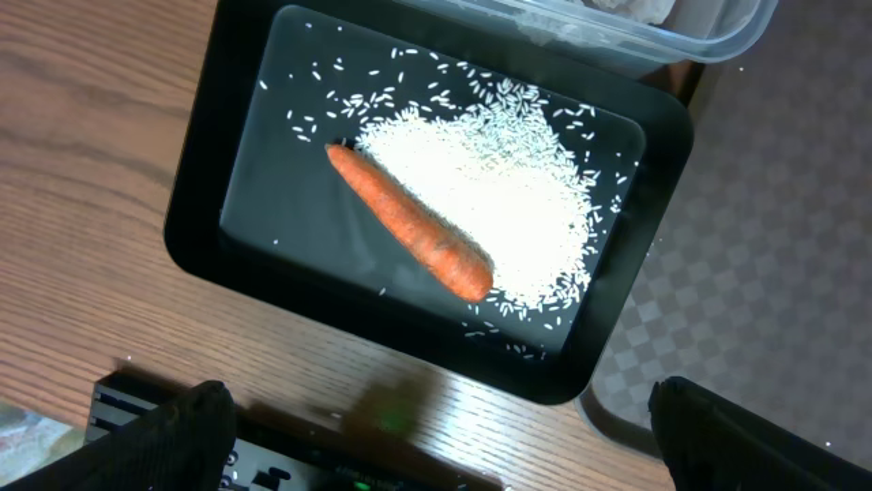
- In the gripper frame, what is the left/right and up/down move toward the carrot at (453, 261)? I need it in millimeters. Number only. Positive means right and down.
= [9, 53]
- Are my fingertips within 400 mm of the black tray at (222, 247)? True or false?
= True
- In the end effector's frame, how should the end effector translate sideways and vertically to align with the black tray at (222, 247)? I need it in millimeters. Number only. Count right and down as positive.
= [-149, 62]
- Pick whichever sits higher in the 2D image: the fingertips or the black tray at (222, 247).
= The black tray at (222, 247)
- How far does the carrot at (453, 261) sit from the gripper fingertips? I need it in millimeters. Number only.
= 174
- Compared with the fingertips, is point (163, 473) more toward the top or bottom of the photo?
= Bottom
